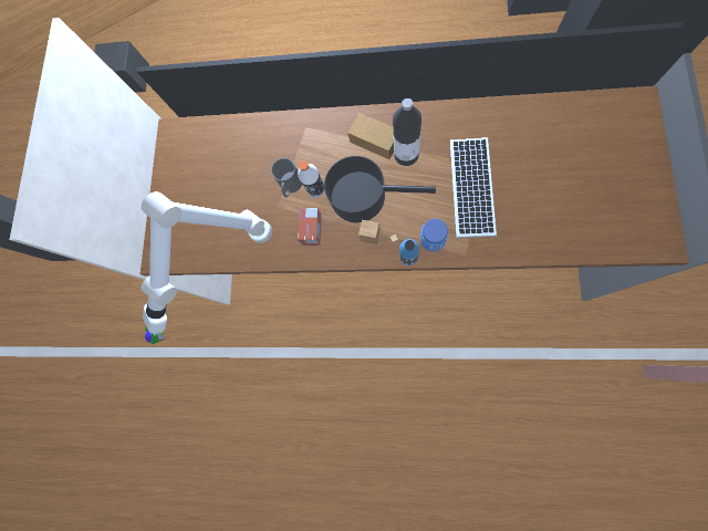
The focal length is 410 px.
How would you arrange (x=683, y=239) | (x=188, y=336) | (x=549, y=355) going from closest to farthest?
1. (x=549, y=355)
2. (x=683, y=239)
3. (x=188, y=336)

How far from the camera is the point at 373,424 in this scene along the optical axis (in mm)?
2057

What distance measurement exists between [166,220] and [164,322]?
365 mm

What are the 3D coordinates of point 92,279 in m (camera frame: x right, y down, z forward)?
(-1.534, 0.081, 2.416)

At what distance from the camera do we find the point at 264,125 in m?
1.578

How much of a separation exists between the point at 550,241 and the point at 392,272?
972 mm

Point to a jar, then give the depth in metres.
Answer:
[434, 235], 1.298 metres

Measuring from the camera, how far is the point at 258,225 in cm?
135.6

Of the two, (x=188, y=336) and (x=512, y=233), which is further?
(x=188, y=336)

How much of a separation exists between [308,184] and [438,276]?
3.476 ft

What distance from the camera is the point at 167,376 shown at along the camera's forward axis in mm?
2235

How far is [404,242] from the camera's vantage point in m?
1.288

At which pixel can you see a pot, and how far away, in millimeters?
[361,188], 1470 millimeters

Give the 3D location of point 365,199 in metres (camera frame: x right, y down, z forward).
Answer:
(0.041, -0.233, 1.458)

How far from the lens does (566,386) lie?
1990 millimetres

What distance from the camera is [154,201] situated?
3.154ft

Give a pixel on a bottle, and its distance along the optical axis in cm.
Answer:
(406, 133), 125.8 cm

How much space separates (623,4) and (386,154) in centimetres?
125.8

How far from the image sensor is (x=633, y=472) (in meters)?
1.879

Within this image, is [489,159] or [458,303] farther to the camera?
[458,303]
